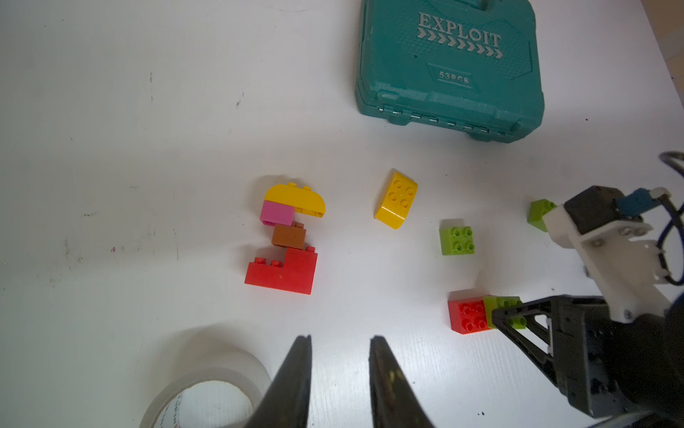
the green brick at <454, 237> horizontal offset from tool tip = Right 13.5 centimeters
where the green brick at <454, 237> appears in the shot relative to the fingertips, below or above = Above
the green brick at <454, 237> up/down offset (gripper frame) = Down 6.3 centimeters
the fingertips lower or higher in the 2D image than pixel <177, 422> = Higher
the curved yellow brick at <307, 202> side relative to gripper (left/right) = Left
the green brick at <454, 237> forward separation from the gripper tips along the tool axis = 17.9 centimeters
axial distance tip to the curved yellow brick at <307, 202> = 16.4 centimeters
